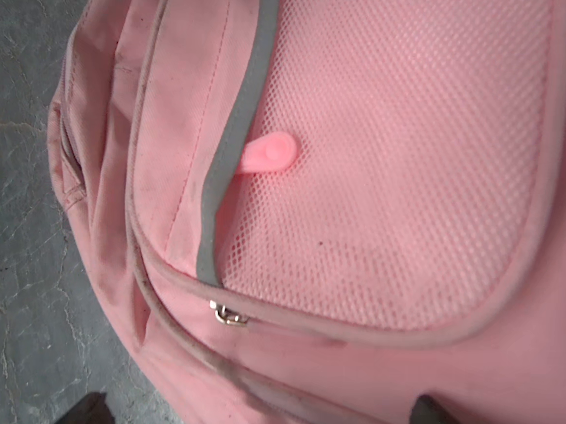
Q1. The distance from the gripper fingertips to the bag near column 330, row 283 is what? A rough figure will do. Reply in plain English.
A1. The bag near column 330, row 283 is 0.04m away.

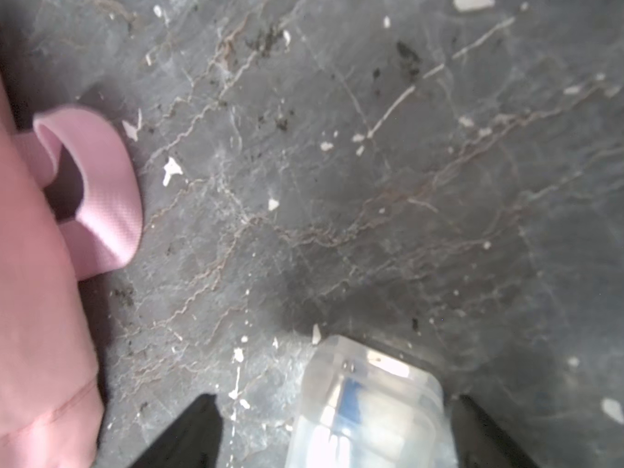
Q2. The distance from the gripper fingertips to the pink strap near column 103, row 233 is what? A rough figure will do. Reply in plain English.
A2. The pink strap near column 103, row 233 is 0.11m away.

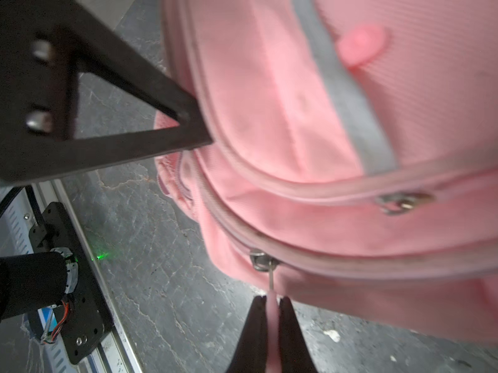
Q3. The distance from the gripper fingertips to the bag near column 389, row 168 is what? A rough figure will do. Reply in plain English.
A3. The bag near column 389, row 168 is 0.07m away.

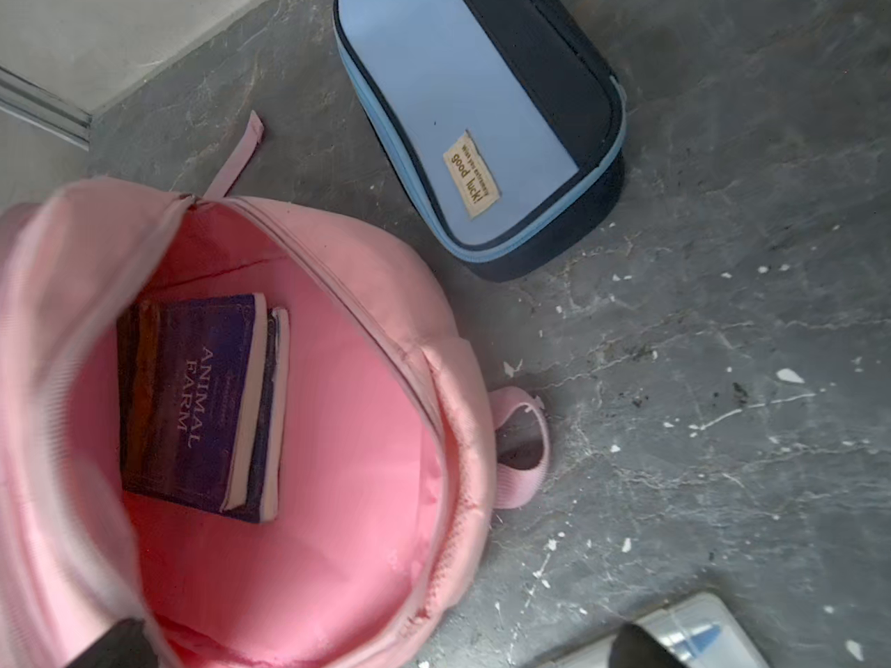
Q4. The distance from the gripper fingertips to the bag near column 489, row 92 is what? A rough figure will do. Reply in plain English.
A4. The bag near column 489, row 92 is 0.26m away.

